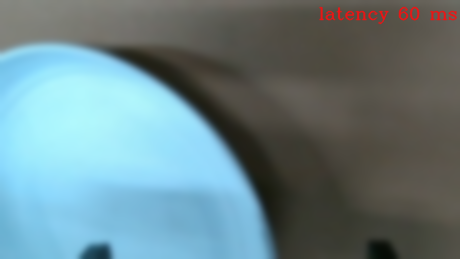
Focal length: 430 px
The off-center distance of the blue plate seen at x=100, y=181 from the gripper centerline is 0.075 meters left.
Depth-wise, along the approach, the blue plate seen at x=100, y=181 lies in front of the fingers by 0.059 meters.
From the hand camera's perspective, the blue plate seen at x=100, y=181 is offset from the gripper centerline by 0.008 meters up.
